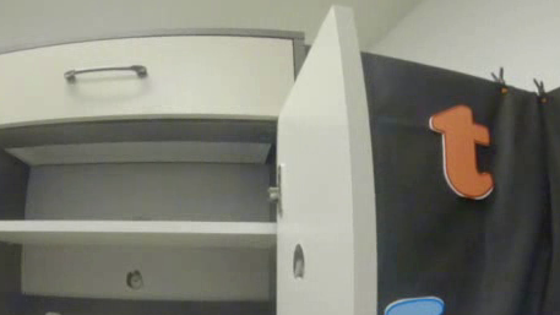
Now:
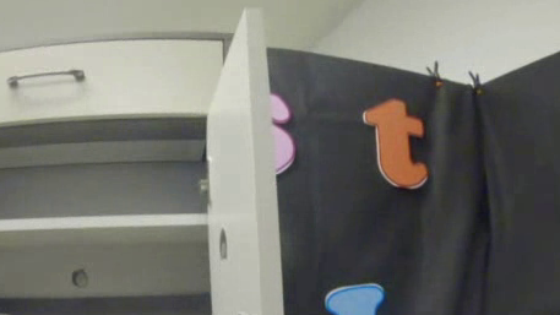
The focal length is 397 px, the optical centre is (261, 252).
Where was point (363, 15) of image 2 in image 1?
[420, 17]
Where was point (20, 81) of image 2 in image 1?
[78, 76]
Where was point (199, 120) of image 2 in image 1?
[267, 123]
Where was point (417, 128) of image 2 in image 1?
[483, 136]
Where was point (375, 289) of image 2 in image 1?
[435, 303]
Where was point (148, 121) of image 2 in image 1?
[213, 122]
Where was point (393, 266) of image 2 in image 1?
[454, 279]
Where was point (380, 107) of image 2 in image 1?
[446, 113]
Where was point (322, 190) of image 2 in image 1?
[384, 197]
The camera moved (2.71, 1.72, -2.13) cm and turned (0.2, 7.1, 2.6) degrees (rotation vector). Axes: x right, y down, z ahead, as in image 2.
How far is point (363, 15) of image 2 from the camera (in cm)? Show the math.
In image 1: (420, 17)
Lens distortion: too large to triangulate
Estimated depth ≈ 181.2 cm
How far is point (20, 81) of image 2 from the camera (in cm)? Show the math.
In image 1: (78, 76)
Lens distortion: too large to triangulate
Estimated depth ≈ 45.4 cm
